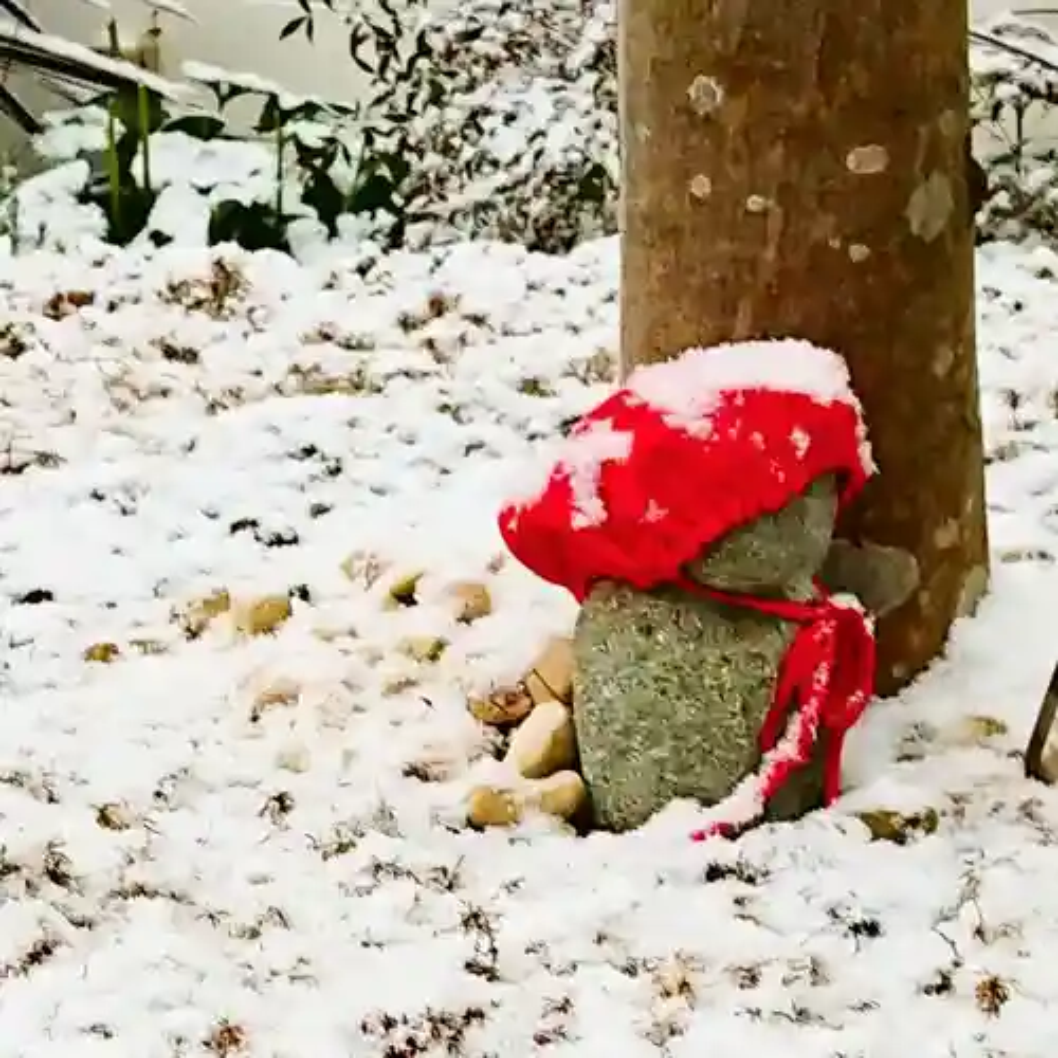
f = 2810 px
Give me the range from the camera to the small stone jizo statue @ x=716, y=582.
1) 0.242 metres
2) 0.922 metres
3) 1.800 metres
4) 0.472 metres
3) 1.800 metres
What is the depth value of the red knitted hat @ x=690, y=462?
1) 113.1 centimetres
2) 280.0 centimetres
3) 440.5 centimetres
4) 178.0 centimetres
4) 178.0 centimetres
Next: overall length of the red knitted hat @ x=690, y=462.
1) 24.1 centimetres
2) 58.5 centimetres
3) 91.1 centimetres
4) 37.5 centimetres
1) 24.1 centimetres
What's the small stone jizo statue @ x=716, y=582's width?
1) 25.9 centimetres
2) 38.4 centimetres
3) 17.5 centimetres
1) 25.9 centimetres
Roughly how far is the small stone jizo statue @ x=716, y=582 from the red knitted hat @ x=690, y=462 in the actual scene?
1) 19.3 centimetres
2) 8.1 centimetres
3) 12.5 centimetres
2) 8.1 centimetres
